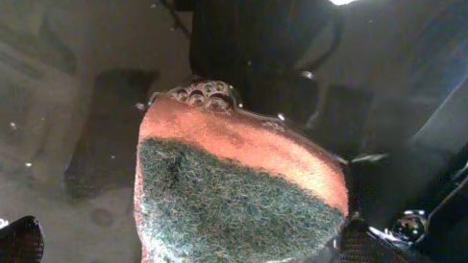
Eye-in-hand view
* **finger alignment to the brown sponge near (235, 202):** 1 cm to the right, then 2 cm up
